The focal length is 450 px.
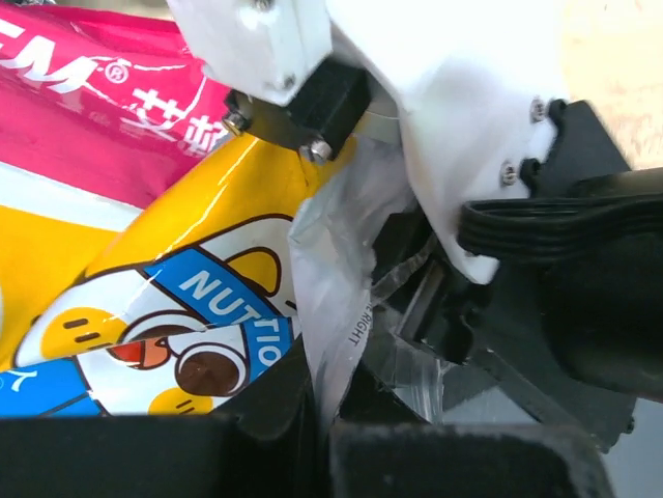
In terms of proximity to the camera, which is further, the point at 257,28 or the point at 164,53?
the point at 164,53

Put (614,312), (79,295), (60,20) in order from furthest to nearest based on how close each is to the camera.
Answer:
(60,20) → (79,295) → (614,312)

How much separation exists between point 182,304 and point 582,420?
4.85 inches

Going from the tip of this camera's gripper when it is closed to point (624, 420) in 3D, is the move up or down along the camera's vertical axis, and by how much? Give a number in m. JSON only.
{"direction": "down", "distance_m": 0.024}

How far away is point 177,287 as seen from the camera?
14.5 centimetres

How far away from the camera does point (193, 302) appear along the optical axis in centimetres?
14.8

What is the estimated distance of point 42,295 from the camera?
16.3cm

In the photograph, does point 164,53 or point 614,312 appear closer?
point 614,312

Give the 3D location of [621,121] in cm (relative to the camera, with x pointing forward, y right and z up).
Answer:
(36.4, 24.6, 10.8)

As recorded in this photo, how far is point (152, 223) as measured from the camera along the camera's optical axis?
0.466ft

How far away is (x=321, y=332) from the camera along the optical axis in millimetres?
107

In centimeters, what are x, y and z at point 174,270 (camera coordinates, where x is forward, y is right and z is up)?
(14.3, -4.9, -0.7)

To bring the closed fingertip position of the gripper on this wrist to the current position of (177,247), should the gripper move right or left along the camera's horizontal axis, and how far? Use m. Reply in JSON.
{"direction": "left", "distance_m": 0.047}

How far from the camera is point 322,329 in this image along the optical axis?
10.8cm

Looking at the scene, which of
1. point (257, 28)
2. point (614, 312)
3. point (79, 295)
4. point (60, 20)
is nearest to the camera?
point (257, 28)

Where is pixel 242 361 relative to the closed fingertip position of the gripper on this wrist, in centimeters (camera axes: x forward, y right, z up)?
(1.5, -3.2, -1.5)

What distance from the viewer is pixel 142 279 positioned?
5.65 inches

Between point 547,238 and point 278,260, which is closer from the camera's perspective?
point 547,238

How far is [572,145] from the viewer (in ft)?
0.350

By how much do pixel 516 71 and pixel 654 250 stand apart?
4.6 cm

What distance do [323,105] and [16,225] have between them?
0.147 meters

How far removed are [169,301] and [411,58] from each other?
109 millimetres

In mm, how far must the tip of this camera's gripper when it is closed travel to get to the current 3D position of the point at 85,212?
103

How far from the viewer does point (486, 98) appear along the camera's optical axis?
9.0 cm

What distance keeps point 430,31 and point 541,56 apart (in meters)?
0.035

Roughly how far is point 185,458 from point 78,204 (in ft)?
0.551

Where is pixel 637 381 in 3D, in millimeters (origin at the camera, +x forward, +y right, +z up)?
(91, 66, -28)
